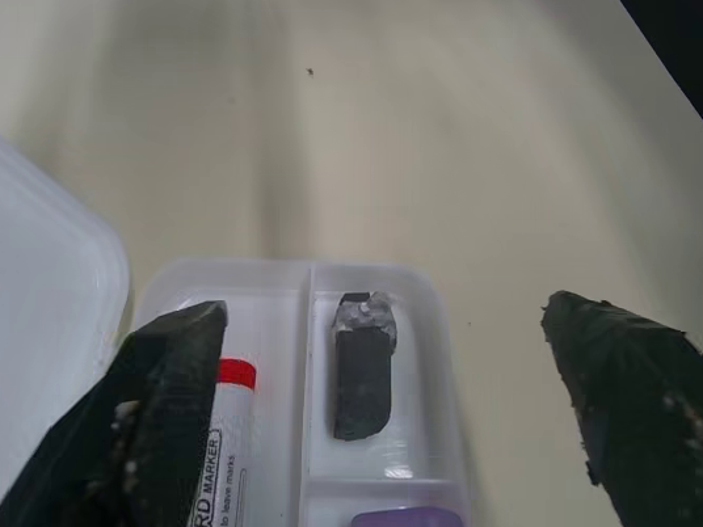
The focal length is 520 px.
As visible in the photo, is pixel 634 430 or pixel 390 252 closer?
pixel 634 430

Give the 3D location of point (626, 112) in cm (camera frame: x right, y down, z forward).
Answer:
(12.2, -6.7, 23.1)

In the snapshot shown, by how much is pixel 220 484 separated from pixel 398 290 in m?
0.080

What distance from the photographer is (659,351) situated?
73mm

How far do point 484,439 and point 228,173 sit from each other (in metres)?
0.129

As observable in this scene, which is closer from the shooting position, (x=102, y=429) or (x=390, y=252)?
(x=102, y=429)

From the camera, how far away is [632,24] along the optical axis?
0.889 feet

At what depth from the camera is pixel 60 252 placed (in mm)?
130

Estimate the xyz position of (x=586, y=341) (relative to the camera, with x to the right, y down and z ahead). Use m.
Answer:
(0.040, 0.013, 0.088)

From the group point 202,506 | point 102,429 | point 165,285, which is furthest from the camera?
point 165,285

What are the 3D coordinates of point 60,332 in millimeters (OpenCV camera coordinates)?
(-72, 17, 127)

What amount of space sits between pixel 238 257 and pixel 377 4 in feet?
0.546

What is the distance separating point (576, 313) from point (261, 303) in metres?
0.097

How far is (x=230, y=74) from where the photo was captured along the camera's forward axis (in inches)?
8.99

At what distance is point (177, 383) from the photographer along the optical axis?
75 mm

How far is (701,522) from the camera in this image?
2.44 inches

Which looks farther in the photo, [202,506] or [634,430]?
[202,506]

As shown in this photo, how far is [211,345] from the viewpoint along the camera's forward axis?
3.77 inches

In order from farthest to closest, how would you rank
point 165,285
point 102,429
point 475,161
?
point 475,161
point 165,285
point 102,429

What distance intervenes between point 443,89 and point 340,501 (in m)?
0.175

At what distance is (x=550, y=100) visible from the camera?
9.12 inches

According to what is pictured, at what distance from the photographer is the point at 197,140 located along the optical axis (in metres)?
0.205

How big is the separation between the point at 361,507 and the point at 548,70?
0.209 m
